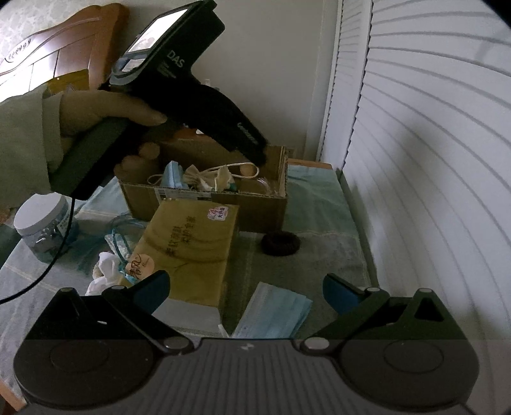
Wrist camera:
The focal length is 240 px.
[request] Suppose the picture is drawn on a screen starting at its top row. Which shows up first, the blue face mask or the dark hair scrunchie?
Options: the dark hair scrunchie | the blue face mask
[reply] the dark hair scrunchie
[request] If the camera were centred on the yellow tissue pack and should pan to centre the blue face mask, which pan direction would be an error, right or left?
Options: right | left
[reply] left
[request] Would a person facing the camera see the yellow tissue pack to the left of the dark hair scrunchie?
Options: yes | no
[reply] no
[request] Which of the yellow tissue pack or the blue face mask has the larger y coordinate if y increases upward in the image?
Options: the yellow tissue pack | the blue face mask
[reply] the yellow tissue pack
